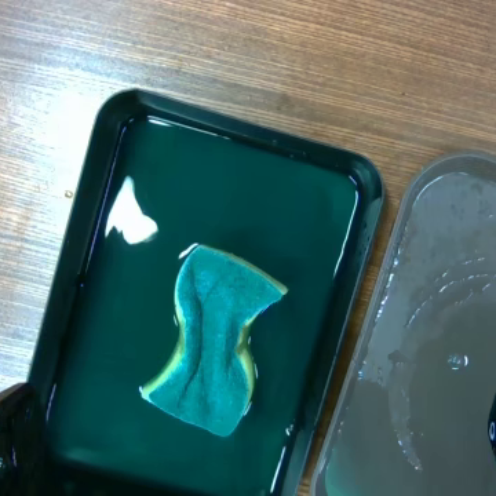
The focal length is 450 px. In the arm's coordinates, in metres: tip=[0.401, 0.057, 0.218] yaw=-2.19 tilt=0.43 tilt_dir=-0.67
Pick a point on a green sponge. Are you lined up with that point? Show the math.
Green sponge: pixel (201, 387)
Where the gripper would land: (259, 293)
Gap right in the image ≈ -0.038 m
Gap up in the image ≈ -0.064 m
Image right, in the arm's axes = (cos(yaw), sin(yaw)) = (cos(-2.19), sin(-2.19)) = (-0.580, -0.814)
Image up, in the arm's axes = (-sin(yaw), cos(yaw)) = (0.814, -0.580)
Move = gap right × image right + gap up × image up = -0.038 × (-0.580, -0.814) + (-0.064) × (0.814, -0.580) = (-0.030, 0.068) m
Goal = tip + move = (0.401, 0.057) + (-0.030, 0.068) = (0.371, 0.125) m
Distance to move = √((-0.030)² + 0.068²) = 0.074 m
Lined up (within 0.02 m)? 0.074 ≥ 0.02, so no
